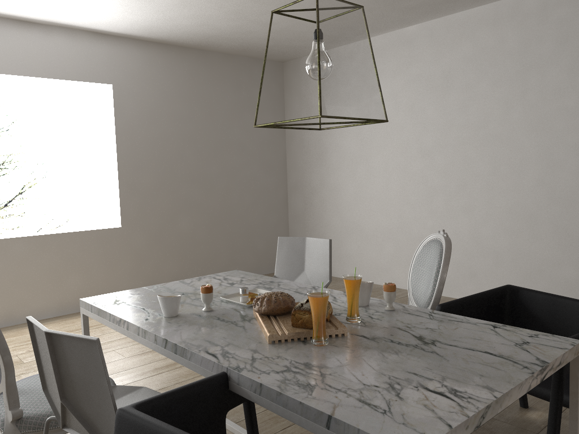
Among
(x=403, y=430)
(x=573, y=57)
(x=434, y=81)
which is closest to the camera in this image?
(x=403, y=430)

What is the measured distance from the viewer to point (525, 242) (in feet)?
12.5

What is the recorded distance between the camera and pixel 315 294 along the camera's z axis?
1553 millimetres

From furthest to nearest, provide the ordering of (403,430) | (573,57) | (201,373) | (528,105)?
1. (528,105)
2. (573,57)
3. (201,373)
4. (403,430)

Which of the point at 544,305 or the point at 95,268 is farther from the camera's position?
the point at 95,268

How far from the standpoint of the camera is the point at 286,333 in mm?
1600

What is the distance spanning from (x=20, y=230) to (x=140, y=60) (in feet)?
6.02

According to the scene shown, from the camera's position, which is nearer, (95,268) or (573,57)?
(573,57)

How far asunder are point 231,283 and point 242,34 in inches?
111

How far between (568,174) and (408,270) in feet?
5.27

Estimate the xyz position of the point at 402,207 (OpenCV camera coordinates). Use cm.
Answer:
(104, -9, 464)

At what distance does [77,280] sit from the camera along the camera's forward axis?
14.0ft

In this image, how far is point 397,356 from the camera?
1435mm

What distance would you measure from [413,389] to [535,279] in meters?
3.01

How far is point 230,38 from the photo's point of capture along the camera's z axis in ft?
15.1

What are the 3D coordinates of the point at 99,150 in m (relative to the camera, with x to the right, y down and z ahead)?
(-1.80, -0.64, 4.75)

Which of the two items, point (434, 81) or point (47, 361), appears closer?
point (47, 361)

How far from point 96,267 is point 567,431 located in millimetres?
3675

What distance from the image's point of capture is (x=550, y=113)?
142 inches

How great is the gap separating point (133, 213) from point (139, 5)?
1.80 m

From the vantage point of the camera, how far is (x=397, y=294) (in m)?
4.50

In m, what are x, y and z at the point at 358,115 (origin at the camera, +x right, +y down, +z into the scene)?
(0.21, -0.30, 1.50)

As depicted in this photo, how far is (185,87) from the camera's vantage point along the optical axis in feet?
16.0
